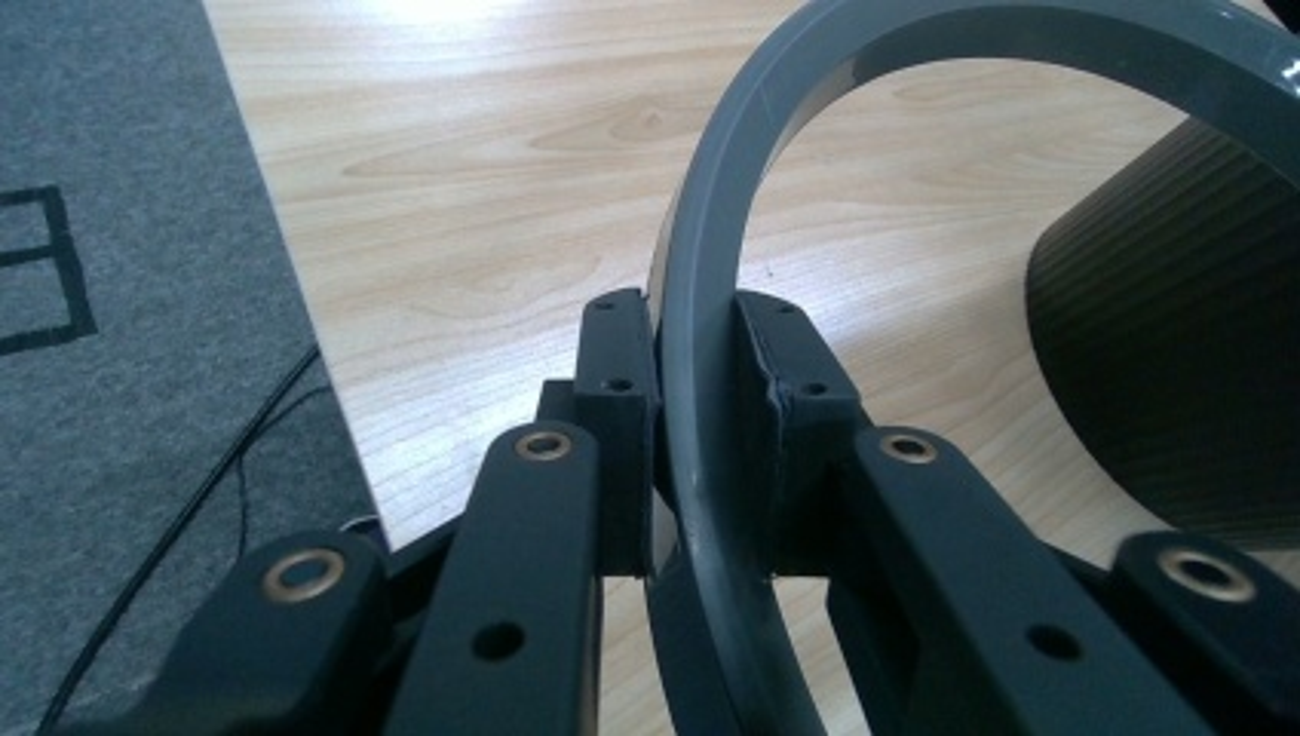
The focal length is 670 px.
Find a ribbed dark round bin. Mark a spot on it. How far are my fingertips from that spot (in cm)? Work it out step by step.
Where the fingertips would meet: at (679, 339), depth ≈ 10.8 cm
Ribbed dark round bin: at (1163, 289), depth ≈ 27.0 cm
Forward = object depth - fingertip depth = 27.0 - 10.8 = 16.2 cm
Right of the fingertips ≈ 20.5 cm
Down from the fingertips ≈ -2.8 cm
Total distance = sqrt(forward^2 + right^2 + down^2) = sqrt(16.2^2 + 20.5^2 + (-2.8)^2) = 26.3 cm
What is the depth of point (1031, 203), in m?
0.375
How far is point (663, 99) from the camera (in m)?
0.320
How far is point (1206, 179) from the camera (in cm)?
26.0
